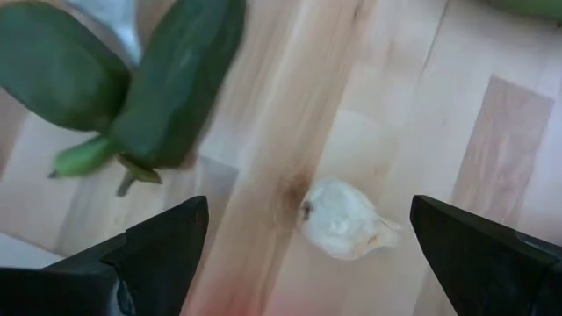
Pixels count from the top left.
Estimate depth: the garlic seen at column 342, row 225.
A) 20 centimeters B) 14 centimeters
B

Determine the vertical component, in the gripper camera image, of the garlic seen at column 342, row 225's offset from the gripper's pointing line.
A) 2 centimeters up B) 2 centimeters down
B

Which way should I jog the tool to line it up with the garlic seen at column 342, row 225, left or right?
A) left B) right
B

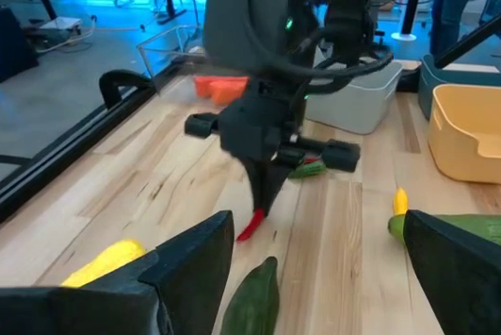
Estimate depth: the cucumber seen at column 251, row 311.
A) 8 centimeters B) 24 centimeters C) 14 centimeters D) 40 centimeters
B

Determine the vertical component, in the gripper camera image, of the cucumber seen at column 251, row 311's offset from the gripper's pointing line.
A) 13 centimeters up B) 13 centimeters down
B

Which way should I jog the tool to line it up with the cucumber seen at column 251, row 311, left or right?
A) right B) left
B

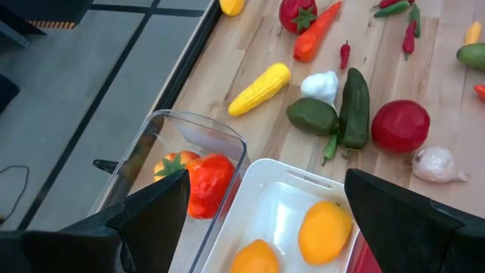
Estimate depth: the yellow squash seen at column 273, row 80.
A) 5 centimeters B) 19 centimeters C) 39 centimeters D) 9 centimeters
C

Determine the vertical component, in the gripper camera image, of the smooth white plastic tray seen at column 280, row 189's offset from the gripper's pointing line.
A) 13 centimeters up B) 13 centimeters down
B

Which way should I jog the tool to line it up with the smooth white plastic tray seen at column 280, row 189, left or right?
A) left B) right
B

